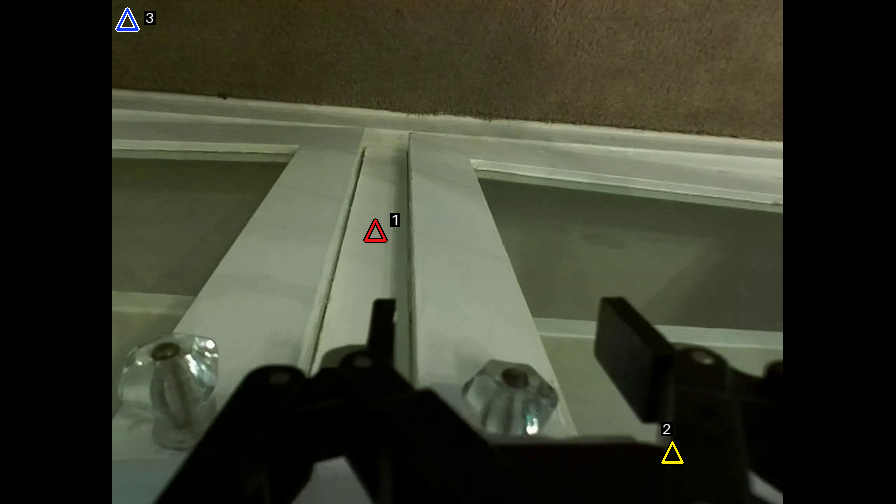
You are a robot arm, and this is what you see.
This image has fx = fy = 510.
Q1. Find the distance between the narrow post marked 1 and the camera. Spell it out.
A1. Fourteen inches.

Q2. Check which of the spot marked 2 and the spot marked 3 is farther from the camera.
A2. The spot marked 3.

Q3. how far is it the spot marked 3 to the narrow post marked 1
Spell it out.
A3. Eighteen inches.

